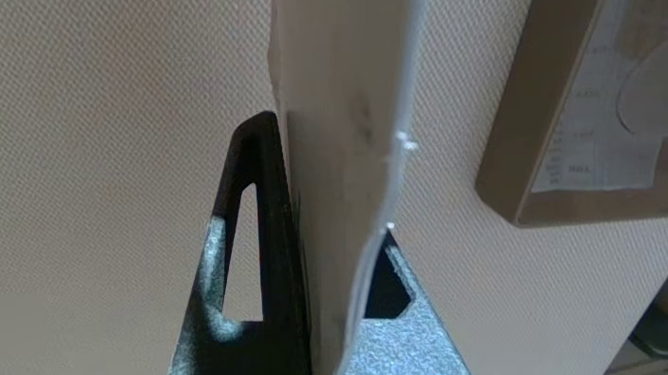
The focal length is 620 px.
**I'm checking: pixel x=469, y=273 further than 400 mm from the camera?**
Nope.

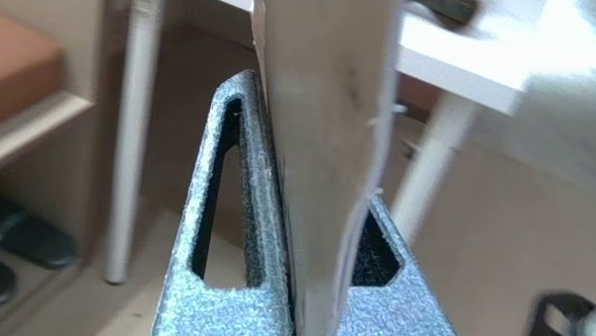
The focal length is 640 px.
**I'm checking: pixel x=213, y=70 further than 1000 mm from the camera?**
Yep.

